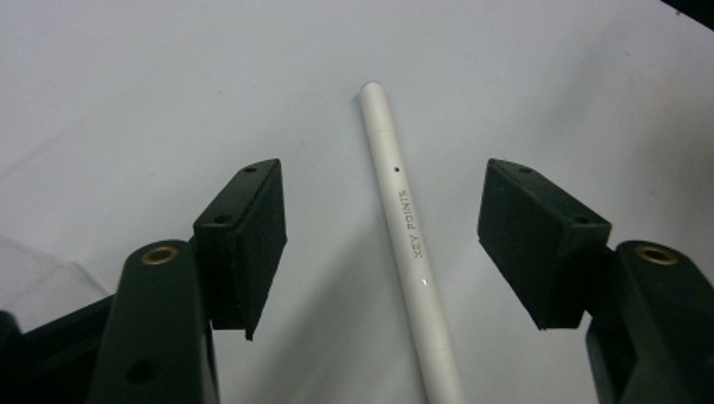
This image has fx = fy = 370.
Are the camera and the pen at (408, 236) less than 9 centimetres apart? Answer yes or no.
=> No
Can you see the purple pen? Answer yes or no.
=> No
How far are the point at (470, 261) and the point at (209, 243) from each other? Tell me briefly.
=> 11.9 centimetres or so.
